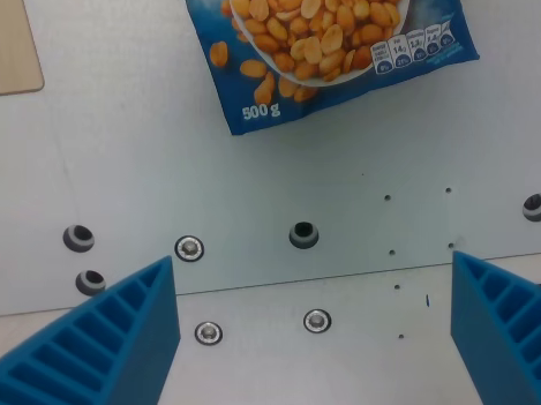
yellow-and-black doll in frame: No
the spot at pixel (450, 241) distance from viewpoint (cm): 42.3
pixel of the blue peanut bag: (320, 22)
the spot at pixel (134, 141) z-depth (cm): 40.5
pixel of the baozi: No baozi in this image
